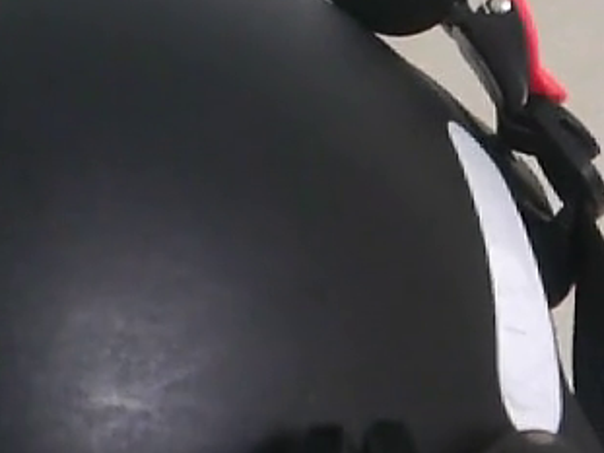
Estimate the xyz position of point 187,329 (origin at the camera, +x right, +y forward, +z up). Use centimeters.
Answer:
(-1.3, 11.0, -1.2)

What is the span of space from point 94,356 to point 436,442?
0.043 m

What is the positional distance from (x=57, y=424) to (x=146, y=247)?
0.022 meters

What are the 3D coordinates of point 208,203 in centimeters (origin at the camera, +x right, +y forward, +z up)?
(-1.1, 11.7, 0.3)

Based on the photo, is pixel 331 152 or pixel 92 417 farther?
pixel 331 152

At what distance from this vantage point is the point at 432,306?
0.413ft

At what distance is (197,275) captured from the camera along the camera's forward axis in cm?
11.3

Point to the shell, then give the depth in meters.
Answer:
(88, 240), 0.110 meters

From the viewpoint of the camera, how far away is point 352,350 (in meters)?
0.117

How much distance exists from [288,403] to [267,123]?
0.037m

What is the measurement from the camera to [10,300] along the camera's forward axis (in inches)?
4.09

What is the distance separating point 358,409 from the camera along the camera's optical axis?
115 millimetres

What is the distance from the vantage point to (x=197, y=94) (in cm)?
12.4

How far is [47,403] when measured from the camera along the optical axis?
0.101 m

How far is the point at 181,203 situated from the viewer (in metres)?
0.116
